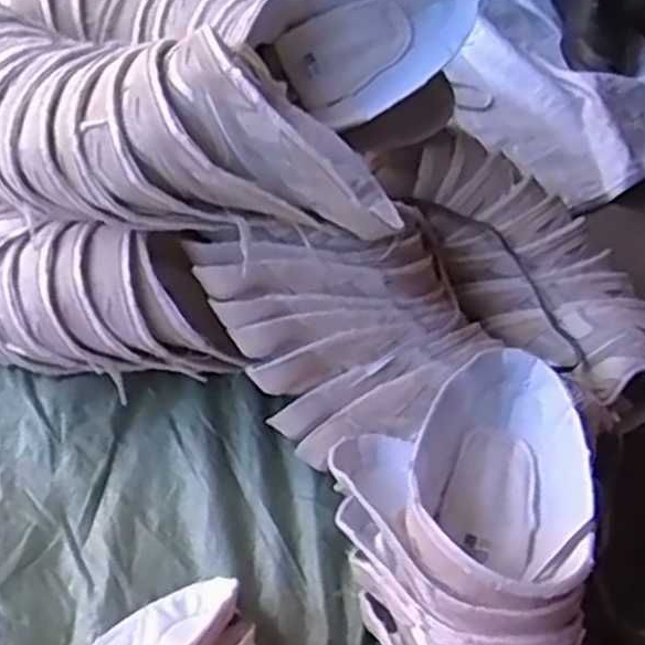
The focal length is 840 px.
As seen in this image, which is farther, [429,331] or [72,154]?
[429,331]

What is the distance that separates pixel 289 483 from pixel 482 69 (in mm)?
804

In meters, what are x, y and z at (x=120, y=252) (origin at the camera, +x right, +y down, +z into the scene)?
(-0.182, -0.063, 0.765)

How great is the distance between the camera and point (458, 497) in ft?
2.348

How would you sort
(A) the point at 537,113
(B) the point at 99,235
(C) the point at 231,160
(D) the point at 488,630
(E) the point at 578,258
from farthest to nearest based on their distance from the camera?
(A) the point at 537,113
(E) the point at 578,258
(B) the point at 99,235
(C) the point at 231,160
(D) the point at 488,630

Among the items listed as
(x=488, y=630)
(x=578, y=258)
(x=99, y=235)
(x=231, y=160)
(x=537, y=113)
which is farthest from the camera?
(x=537, y=113)

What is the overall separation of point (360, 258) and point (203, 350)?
17.3 centimetres

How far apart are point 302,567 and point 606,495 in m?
0.333

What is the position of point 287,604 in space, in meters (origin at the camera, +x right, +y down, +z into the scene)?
(-0.032, 0.258, 0.756)

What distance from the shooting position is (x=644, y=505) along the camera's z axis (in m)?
0.863

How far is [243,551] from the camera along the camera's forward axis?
2.558 feet

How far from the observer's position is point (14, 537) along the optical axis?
76.1cm

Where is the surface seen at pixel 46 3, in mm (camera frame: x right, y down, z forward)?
(-275, -317, 858)

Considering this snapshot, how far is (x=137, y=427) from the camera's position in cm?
84.9

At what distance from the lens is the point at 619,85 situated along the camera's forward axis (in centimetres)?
127.9

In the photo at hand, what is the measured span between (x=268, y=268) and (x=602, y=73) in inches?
30.37

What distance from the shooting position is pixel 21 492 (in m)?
0.788

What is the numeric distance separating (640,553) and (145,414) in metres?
0.524

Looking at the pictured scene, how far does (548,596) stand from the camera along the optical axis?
1.968 ft

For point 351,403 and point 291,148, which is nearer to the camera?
point 291,148

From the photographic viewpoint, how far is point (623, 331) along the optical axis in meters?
0.821

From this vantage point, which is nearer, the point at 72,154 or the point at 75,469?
the point at 72,154

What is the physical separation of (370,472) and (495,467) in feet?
0.361
